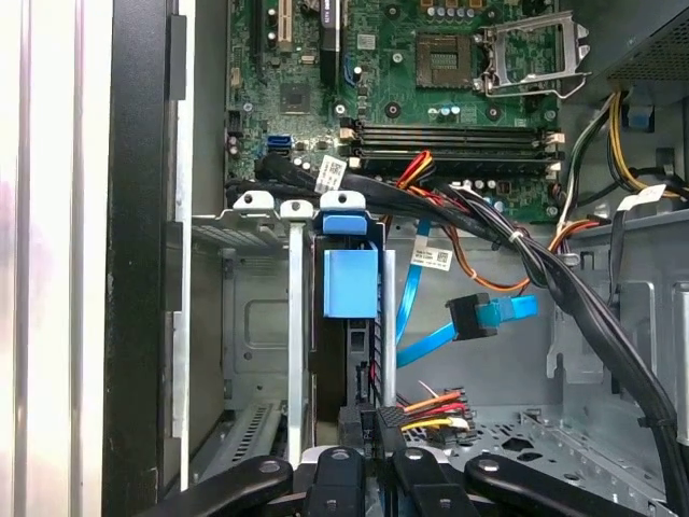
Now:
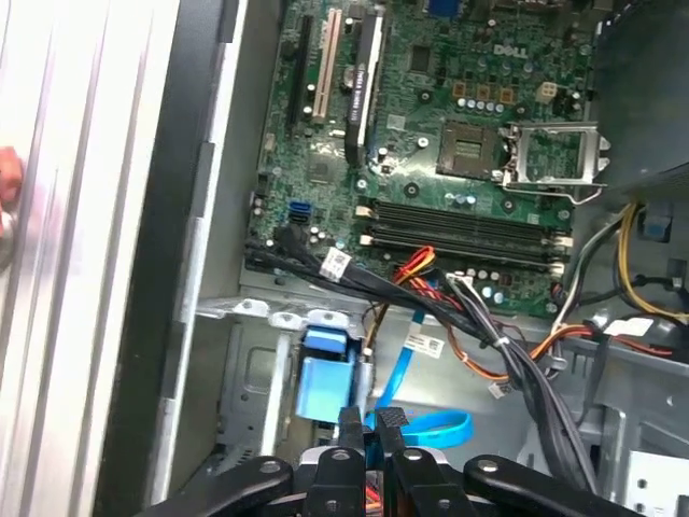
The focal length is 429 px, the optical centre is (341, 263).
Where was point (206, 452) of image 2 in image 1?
[215, 418]
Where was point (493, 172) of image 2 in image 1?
[473, 81]
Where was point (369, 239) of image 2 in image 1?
[358, 160]
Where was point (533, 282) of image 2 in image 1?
[530, 188]
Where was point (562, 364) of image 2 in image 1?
[575, 259]
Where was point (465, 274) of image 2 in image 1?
[462, 184]
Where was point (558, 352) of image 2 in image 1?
[567, 251]
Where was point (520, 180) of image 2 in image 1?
[501, 83]
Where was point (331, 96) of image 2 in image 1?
[293, 21]
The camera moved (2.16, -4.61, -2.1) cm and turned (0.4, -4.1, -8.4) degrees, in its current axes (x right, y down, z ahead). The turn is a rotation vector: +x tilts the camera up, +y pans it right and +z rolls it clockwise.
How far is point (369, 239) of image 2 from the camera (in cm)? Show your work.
Same point in image 1: (358, 160)
Lens distortion: small
With the camera's turn undone = (358, 160) rotated by (-0.4, 4.1, 8.4) degrees = (403, 168)
Parallax in y = 168 - 239 = -71 px
Pixels from centre = 168 - 263 = -95 px
Depth = (focal length * move down - pixels from centre * move ahead) / parallax = (429 * (-4.61) - (-95) * (-2.1)) / (-71) = (-1977.69 - 199.5) / (-71) = -2177.19 / (-71) = 30.7 cm
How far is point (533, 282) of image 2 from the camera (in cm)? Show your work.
Same point in image 1: (530, 188)
Lens distortion: small
With the camera's turn undone = (530, 188) rotated by (-0.4, 4.1, 8.4) degrees = (577, 220)
Parallax in y = 220 - 282 = -62 px
Pixels from centre = 220 - 263 = -43 px
Depth = (focal length * move down - pixels from centre * move ahead) / parallax = (429 * (-4.61) - (-43) * (-2.1)) / (-62) = (-1977.69 - 90.3) / (-62) = -2067.99 / (-62) = 33.4 cm
